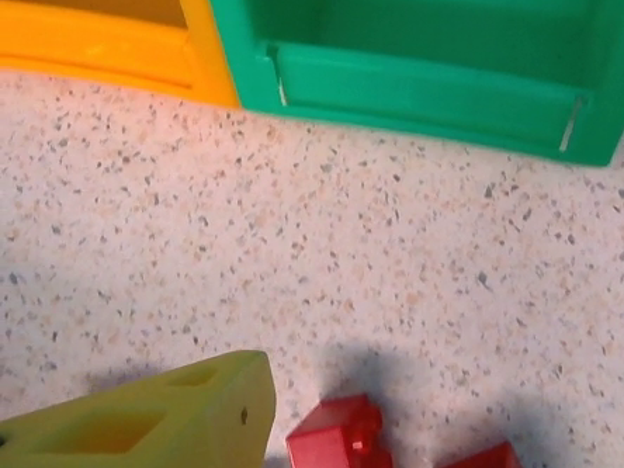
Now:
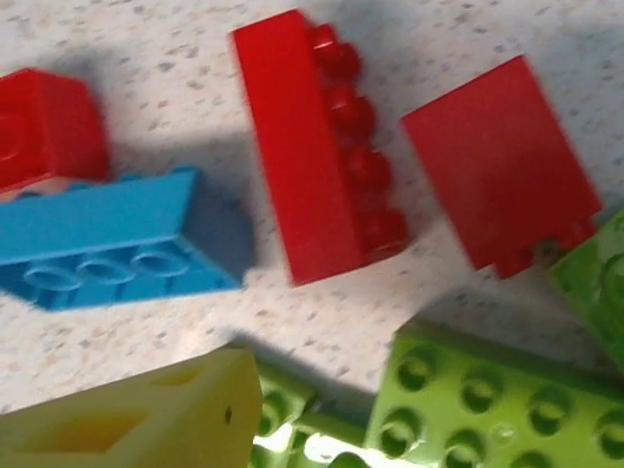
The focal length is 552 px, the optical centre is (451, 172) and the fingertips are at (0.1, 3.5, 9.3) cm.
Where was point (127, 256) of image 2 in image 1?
out of view
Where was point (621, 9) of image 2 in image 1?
[584, 388]
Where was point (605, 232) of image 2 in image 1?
out of view
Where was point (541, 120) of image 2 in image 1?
out of view
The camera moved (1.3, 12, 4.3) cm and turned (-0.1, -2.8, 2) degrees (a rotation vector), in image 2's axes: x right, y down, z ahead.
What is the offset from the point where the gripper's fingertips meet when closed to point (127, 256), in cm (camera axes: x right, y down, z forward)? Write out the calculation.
Same point in image 1: out of view, so can't triangulate
Estimated depth ~ 14.3 cm
Right of the camera = (x - centre x) * depth / focal length = (127 - 451) * 14.3 / 552 = -8.4 cm
Down from the camera = (y - centre y) * depth / focal length = (256 - 172) * 14.3 / 552 = 2.2 cm
Offset = (right, down, depth) - fingertips = (-8.4, 2.2, 14.3) - (0.1, 3.5, 9.3) = (-8.5, -1.3, 5.0) cm
Is that point where the fingertips would close? no
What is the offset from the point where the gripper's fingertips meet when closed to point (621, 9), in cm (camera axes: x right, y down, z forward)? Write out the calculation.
Same point in image 1: (584, 388)
Lens distortion: small
With the camera's turn undone = (584, 388) rotated by (0.1, 2.8, -2) degrees = (620, 384)
Parallax in y = 384 - 9 = 375 px
Pixels from centre = 384 - 172 = 212 px
Depth = (focal length * move down - pixels from centre * move ahead) / parallax = (552 * 12 - 212 * 4.3) / 375 = (6624 - 911.6) / 375 = 5712.4 / 375 = 15.2 cm
Right of the camera = (x - centre x) * depth / focal length = (621 - 451) * 15.2 / 552 = 4.7 cm
Down from the camera = (y - centre y) * depth / focal length = (9 - 172) * 15.2 / 552 = -4.5 cm
Offset = (right, down, depth) - fingertips = (4.7, -4.5, 15.2) - (0.1, 3.5, 9.3) = (4.6, -8.0, 5.9) cm
Is that point where the fingertips would close? no
